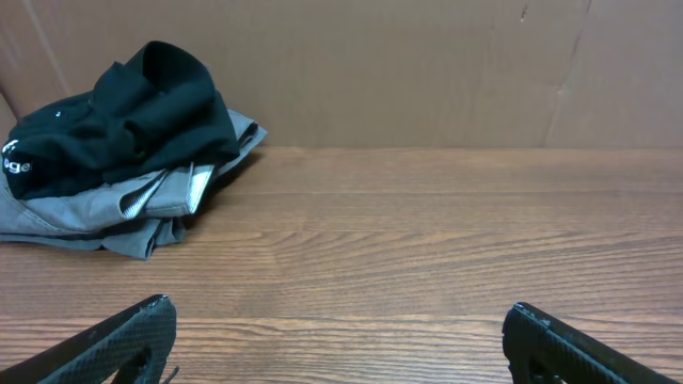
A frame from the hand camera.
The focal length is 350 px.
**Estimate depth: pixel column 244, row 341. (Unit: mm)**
278 mm

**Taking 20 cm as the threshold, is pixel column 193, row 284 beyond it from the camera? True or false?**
true

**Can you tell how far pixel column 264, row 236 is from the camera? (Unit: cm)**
39.8 cm

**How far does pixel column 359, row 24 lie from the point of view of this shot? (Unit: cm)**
50.8 cm

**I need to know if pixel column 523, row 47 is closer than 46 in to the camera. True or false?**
true

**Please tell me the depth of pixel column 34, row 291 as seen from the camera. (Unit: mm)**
323 mm

